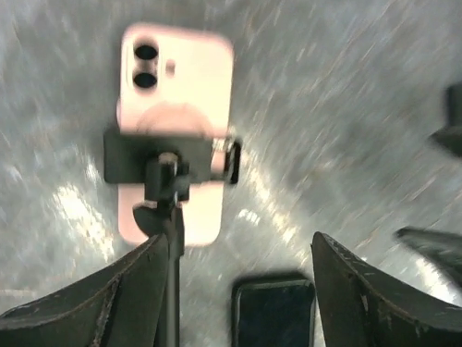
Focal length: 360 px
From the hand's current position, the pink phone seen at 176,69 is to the left.
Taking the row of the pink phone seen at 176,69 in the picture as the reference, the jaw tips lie below it.
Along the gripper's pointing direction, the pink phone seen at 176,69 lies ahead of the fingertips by 13.9 centimetres.
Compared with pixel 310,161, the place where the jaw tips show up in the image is lower.
